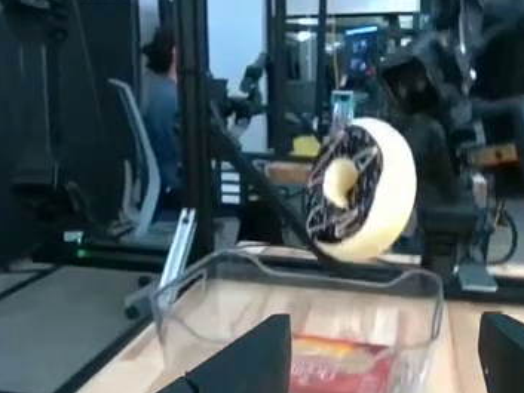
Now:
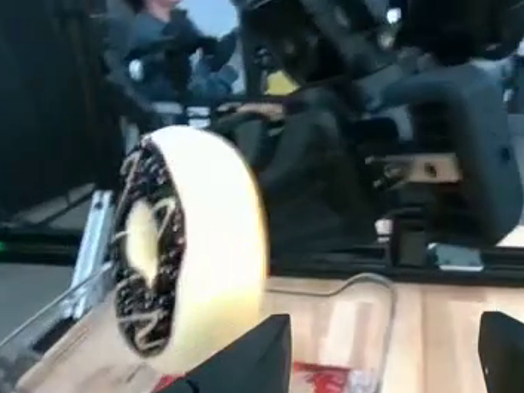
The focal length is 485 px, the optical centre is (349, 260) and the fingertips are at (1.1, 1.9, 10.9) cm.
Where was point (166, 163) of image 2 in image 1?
[369, 133]
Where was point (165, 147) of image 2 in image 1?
[366, 126]
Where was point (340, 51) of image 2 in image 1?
[439, 92]
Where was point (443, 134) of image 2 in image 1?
[507, 136]
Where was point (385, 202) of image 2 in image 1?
[463, 180]
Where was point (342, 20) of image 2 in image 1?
[441, 75]
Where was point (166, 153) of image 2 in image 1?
[368, 128]
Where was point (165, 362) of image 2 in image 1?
[349, 247]
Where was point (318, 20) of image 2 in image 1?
[429, 73]
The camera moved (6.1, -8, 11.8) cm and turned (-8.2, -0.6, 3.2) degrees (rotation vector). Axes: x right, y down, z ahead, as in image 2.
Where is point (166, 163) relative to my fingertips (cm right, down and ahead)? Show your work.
In image 1: (369, 133)
Lens distortion: small
With the camera's turn undone = (369, 133) rotated by (8.2, 0.6, -3.2) degrees = (366, 54)
Shift in x = 366 - 166 = 200 px
Pixels from centre = 366 - 349 = 17 px
Depth = (focal length * move right - pixels from centre * move ahead) / shift = (485 * 6.1 - 17 * 11.8) / 200 = (2958.5 - 200.6) / 200 = 2757.9 / 200 = 13.8 cm
Right of the camera = (x - centre x) * depth / focal length = (166 - 349) * 13.8 / 485 = -5.2 cm
Down from the camera = (y - centre y) * depth / focal length = (163 - 260) * 13.8 / 485 = -2.8 cm
From the fingertips = (right, down, depth) - fingertips = (-5.2, -2.8, 13.8) - (1.1, 1.9, 10.9) = (-6.3, -4.7, 2.9) cm
Would closing now pinch that exact spot? no
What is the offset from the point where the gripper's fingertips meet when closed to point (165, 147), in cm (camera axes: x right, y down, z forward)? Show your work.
In image 1: (366, 126)
Lens distortion: small
With the camera's turn undone = (366, 126) rotated by (8.2, 0.6, -3.2) degrees = (362, 47)
Shift in x = 362 - 165 = 197 px
Pixels from centre = 362 - 349 = 13 px
Depth = (focal length * move right - pixels from centre * move ahead) / shift = (485 * 6.1 - 13 * 11.8) / 197 = (2958.5 - 153.4) / 197 = 2805.1 / 197 = 14.2 cm
Right of the camera = (x - centre x) * depth / focal length = (165 - 349) * 14.2 / 485 = -5.4 cm
Down from the camera = (y - centre y) * depth / focal length = (147 - 260) * 14.2 / 485 = -3.3 cm
From the fingertips = (right, down, depth) - fingertips = (-5.4, -3.3, 14.2) - (1.1, 1.9, 10.9) = (-6.5, -5.2, 3.3) cm
Would closing now pinch that exact spot? no
